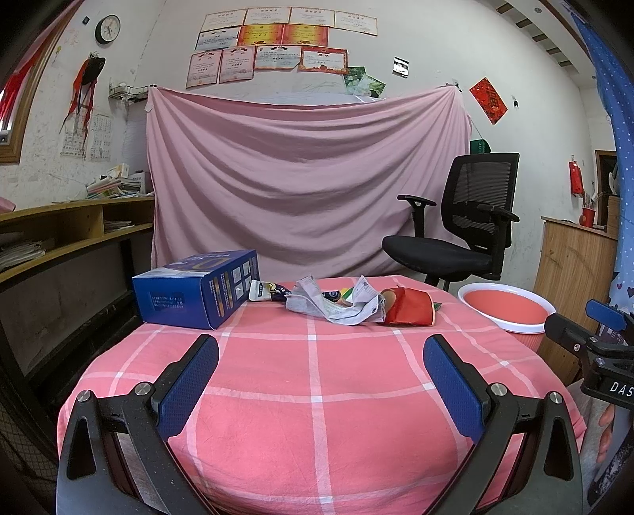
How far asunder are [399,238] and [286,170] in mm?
648

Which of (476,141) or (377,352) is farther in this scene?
(476,141)

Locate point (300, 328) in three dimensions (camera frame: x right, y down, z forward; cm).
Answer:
(-2.2, 7.9, 30.8)

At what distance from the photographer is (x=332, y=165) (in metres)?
1.18

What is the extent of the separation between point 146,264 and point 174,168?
611 mm

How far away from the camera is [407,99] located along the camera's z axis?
44.16 inches

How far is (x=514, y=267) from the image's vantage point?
5.151 feet

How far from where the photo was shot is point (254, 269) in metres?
0.44

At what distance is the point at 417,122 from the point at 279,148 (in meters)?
0.82

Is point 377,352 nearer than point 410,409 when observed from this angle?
No

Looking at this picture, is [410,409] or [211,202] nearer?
[410,409]

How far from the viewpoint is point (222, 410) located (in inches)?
6.65

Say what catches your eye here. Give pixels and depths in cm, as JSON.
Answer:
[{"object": "flattened red carton", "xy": [410, 307], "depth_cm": 32.6}, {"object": "blue box", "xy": [196, 291], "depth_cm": 27.6}, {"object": "wrapper tube", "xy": [267, 292], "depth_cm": 40.7}, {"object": "crumpled grey-white paper", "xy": [336, 308], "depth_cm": 34.5}, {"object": "bin", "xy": [507, 307], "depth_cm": 53.6}, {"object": "black office chair", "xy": [438, 256], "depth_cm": 77.4}]

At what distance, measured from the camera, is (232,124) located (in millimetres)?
1027

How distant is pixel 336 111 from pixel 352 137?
0.17 meters

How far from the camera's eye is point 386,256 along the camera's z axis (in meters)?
1.30

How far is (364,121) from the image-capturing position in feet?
3.68

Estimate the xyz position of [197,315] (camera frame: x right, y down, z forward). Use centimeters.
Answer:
(-15.7, 6.3, 28.5)
